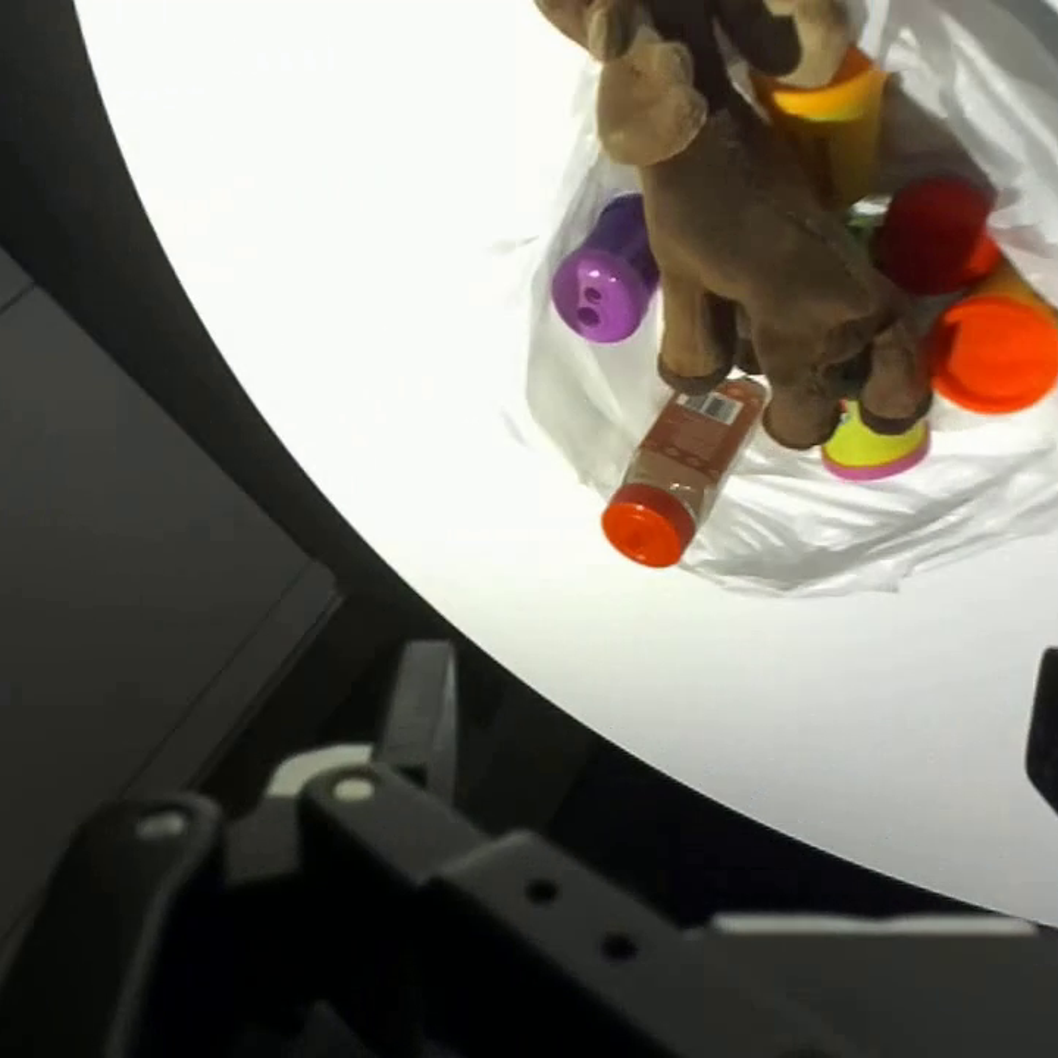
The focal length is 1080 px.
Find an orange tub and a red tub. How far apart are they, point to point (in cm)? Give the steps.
Orange tub: at (995, 354), depth ≈ 41.4 cm
Red tub: at (936, 235), depth ≈ 40.4 cm
Gap across the image ≈ 5.0 cm
Depth gap = 41.4 - 40.4 = 1.0 cm
Total distance = sqrt(gap across the image^2 + depth gap^2) = sqrt(5.0^2 + 1.0^2) = 5.1 cm
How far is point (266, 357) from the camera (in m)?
0.764
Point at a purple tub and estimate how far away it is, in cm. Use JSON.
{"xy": [606, 282], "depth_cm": 47.2}
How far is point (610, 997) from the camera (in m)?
0.080
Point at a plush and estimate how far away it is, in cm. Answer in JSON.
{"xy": [753, 219], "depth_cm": 36.0}
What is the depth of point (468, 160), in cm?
54.1
